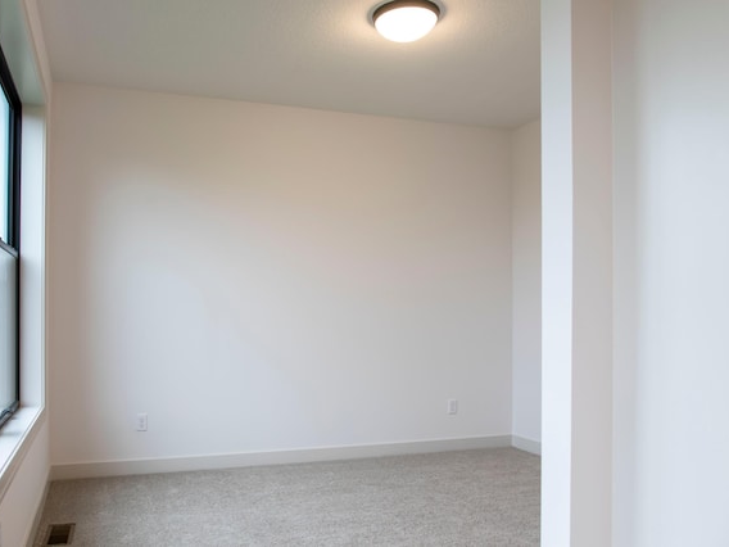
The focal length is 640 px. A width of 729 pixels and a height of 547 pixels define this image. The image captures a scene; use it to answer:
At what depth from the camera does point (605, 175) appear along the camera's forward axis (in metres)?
1.96

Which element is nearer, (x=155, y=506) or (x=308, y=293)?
(x=155, y=506)

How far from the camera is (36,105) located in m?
3.72

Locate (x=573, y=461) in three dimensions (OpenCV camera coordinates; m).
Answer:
(0.62, 0.56, 1.91)

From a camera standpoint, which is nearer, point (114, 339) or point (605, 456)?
point (605, 456)

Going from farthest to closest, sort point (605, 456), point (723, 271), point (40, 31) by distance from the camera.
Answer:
point (40, 31) > point (605, 456) > point (723, 271)

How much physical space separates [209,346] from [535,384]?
259cm

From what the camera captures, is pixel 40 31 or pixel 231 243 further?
pixel 231 243

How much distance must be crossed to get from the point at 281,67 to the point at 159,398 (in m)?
2.37

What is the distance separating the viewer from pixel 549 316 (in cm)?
199

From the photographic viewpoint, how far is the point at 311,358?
188 inches

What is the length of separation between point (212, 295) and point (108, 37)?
1820mm

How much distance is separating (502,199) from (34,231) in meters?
3.59

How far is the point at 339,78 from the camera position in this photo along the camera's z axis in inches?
165

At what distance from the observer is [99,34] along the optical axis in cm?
345

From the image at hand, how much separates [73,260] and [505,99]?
3.21 m

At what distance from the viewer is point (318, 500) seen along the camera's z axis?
148 inches

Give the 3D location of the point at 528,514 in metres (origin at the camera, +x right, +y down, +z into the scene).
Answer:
(0.91, 1.34, 3.57)

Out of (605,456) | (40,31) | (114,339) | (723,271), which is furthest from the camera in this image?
(114,339)

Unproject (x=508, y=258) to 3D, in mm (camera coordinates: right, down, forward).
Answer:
(1229, -126, 5449)

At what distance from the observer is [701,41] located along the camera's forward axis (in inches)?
67.7

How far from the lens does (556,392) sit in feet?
6.42

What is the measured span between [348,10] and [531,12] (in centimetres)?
91
